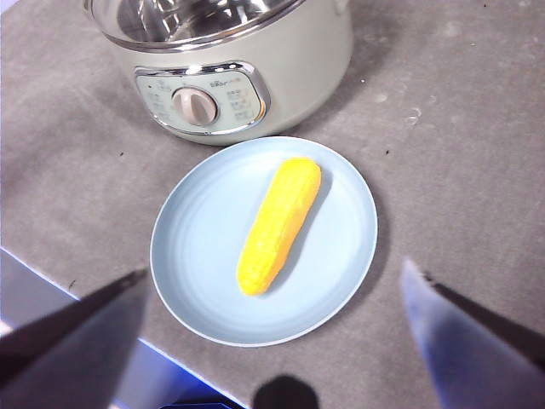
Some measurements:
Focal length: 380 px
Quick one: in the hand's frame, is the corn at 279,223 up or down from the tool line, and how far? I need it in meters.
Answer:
down by 0.06 m
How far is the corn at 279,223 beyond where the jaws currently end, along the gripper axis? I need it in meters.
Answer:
0.17 m
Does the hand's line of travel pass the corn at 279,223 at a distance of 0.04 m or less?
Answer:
nope
